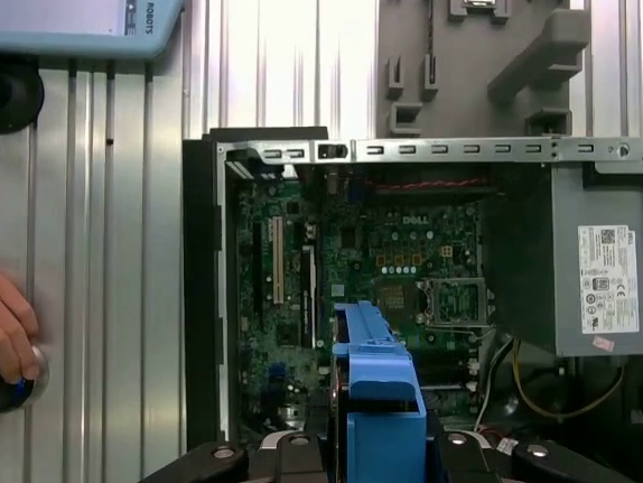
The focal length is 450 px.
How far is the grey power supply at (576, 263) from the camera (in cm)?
32.4
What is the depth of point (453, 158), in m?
0.302
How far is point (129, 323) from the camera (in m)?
0.464
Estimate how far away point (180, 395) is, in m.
0.464
